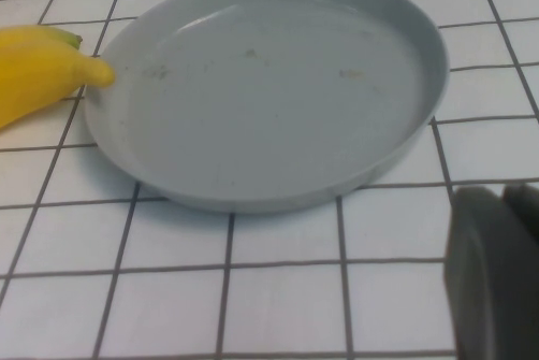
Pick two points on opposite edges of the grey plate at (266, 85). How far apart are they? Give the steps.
True size ≈ 18.7 cm
Edge pixels: (86, 91), (443, 91)
Size in pixels = 443 - 86 = 357 px
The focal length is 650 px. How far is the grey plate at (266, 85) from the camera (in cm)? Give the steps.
Distance from the camera = focal length × true size / size in pixels = 650 × 18.7 / 357 = 34.0 cm
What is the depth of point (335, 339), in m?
0.247
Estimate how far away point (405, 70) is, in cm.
34.7
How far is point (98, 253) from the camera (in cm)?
29.4
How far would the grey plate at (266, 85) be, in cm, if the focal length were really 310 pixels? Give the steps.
Distance from the camera = focal length × true size / size in pixels = 310 × 18.7 / 357 = 16.2 cm
